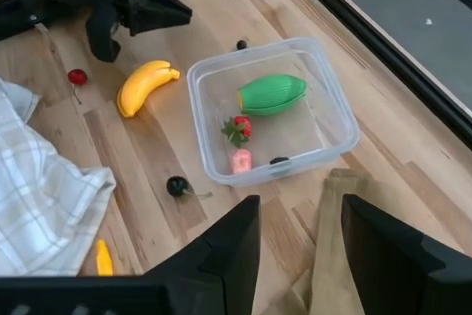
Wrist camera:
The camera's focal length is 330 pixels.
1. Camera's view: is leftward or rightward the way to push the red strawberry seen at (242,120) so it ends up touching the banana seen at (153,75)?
leftward
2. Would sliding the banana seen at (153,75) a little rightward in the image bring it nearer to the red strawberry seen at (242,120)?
yes
